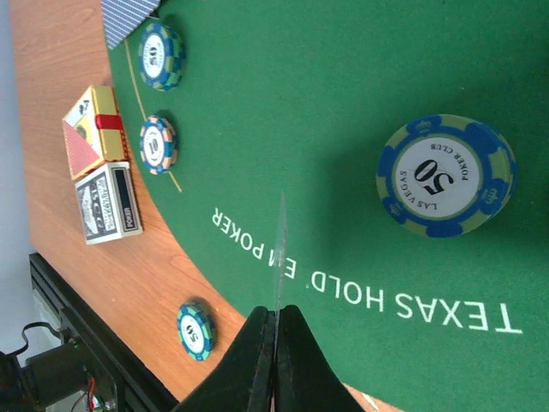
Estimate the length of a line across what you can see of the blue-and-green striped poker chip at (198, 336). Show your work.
True span ≈ 4.1 cm
Endpoints: (190, 301), (203, 359)
Span in the image = √((203 − 190)² + (359 − 301)²) = 59 px
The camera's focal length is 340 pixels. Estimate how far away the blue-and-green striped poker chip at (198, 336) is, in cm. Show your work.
Depth = focal length × true span ÷ span in the image = 340 × 4.1 ÷ 59 = 23.6 cm
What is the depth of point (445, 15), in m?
0.11
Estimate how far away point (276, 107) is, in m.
0.17
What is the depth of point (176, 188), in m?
0.24
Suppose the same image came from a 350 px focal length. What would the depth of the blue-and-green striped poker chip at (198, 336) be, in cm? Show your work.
Depth = focal length × true span ÷ span in the image = 350 × 4.1 ÷ 59 = 24.3 cm
